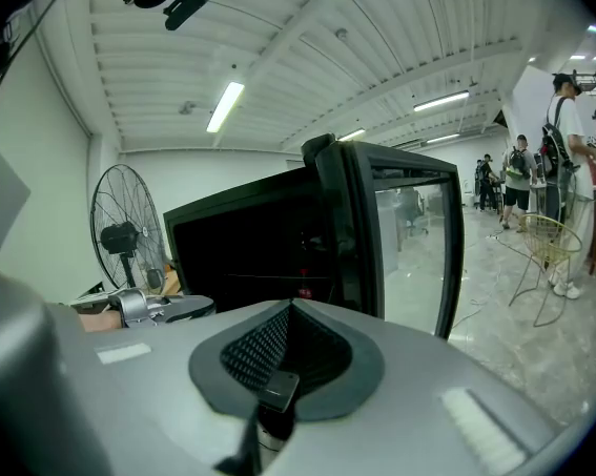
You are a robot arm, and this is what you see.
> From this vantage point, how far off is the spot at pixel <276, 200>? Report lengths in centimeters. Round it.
23 centimeters
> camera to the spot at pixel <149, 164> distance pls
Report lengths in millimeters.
2485 millimeters
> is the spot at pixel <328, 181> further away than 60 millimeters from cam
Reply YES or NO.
YES
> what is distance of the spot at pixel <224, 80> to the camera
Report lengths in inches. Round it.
63 inches
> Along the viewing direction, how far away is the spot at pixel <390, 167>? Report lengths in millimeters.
156 millimeters
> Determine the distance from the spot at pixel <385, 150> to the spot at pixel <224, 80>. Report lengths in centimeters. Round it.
296 centimeters
